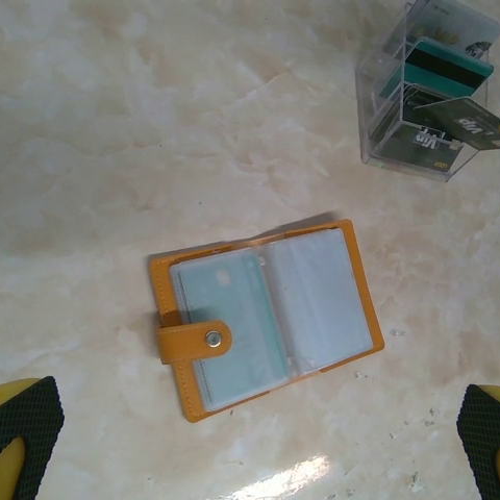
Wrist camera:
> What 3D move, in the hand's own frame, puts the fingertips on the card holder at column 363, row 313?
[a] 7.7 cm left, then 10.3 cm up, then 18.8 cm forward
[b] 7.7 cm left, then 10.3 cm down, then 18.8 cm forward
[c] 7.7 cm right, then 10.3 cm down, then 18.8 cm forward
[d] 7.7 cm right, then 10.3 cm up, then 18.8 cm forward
c
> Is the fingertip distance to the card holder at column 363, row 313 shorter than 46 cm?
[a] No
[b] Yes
b
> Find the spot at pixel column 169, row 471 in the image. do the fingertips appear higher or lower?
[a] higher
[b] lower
a
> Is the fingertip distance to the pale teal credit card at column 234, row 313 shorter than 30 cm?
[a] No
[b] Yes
b
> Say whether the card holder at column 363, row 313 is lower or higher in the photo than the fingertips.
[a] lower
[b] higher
b
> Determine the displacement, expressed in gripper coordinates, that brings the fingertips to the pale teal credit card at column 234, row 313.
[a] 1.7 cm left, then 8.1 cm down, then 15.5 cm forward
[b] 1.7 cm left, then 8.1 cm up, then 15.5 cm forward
a
